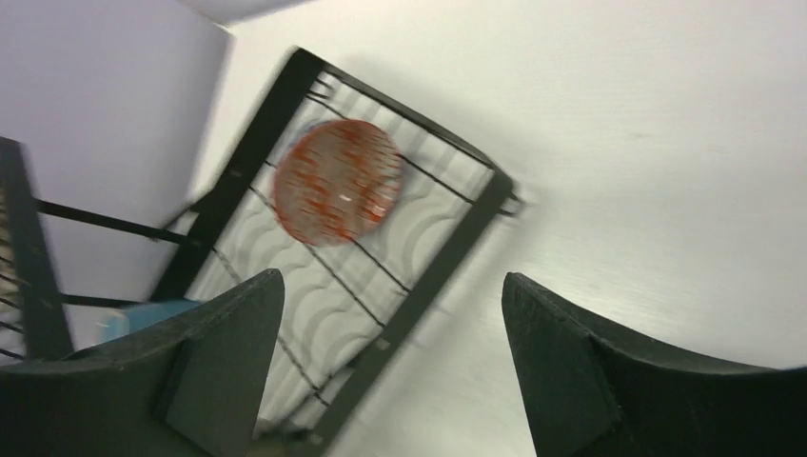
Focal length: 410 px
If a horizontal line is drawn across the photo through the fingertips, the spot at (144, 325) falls below it.
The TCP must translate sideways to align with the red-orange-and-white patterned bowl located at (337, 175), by 49 mm to the left.
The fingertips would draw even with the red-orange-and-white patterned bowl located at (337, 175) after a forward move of 175 mm.
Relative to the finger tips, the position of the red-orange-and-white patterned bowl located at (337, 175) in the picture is higher.
